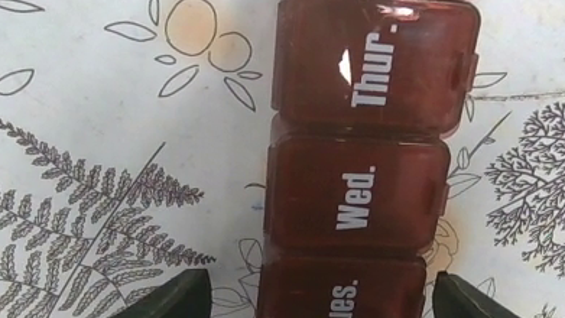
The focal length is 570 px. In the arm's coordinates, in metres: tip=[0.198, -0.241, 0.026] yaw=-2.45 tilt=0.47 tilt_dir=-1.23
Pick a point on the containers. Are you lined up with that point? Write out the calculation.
Containers: at (353, 200)
Spot straight below the gripper: (321, 284)
Offset right in the picture ≈ 0.005 m
Offset up in the picture ≈ 0.031 m
Picture right, in the arm's axes = (cos(yaw), sin(yaw)) = (cos(-2.45), sin(-2.45)) = (-0.770, -0.638)
Picture up, in the arm's axes = (-sin(yaw), cos(yaw)) = (0.638, -0.770)
Move = offset right * picture right + offset up * picture up = 0.005 * (-0.770, -0.638) + 0.031 * (0.638, -0.770) = (0.016, -0.027) m
Target = tip + move = (0.198, -0.241) + (0.016, -0.027) = (0.214, -0.268) m
Distance to move = sqrt(0.016^2 + (-0.027)^2) = 0.031 m
Lined up (within 0.02 m)? 0.031 >= 0.02, so no
